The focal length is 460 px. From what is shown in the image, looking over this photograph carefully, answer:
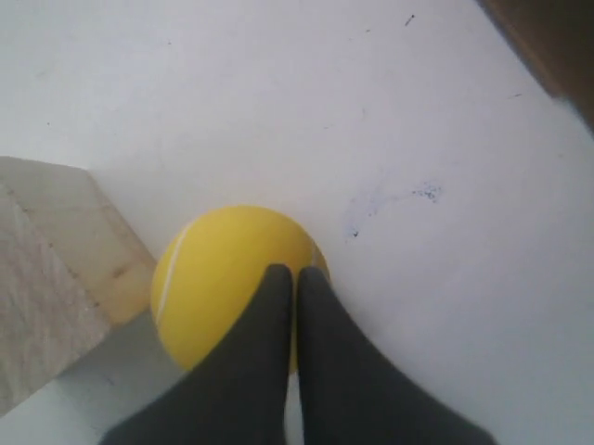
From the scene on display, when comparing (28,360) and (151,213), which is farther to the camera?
(151,213)

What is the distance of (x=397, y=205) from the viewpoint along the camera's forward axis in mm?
189

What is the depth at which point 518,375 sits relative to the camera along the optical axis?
184 mm

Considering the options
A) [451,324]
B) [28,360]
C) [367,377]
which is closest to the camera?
[367,377]

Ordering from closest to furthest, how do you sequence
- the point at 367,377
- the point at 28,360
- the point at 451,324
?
1. the point at 367,377
2. the point at 28,360
3. the point at 451,324

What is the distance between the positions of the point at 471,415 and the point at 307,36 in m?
0.168

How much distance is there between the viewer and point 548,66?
0.191m

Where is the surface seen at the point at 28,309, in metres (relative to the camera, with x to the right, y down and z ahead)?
(-0.072, 0.029, 0.124)

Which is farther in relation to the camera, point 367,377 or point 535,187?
point 535,187

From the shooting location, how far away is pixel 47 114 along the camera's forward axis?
0.189m

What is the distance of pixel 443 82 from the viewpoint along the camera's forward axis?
0.633ft

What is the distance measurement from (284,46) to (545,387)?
17.4 centimetres

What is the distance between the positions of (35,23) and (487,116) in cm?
19.2

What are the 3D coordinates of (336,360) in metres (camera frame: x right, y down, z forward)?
(0.007, 0.028, 0.081)

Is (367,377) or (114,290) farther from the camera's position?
(114,290)

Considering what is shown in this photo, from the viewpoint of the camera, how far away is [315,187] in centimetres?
18.9

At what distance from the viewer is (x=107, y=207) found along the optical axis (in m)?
0.178

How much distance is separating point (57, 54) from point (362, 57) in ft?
0.416

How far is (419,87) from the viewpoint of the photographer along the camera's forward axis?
193 mm

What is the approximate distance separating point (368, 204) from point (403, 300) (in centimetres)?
4.1

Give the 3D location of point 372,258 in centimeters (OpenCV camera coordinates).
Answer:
(3.1, 2.3, 18.7)

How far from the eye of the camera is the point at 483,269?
187mm
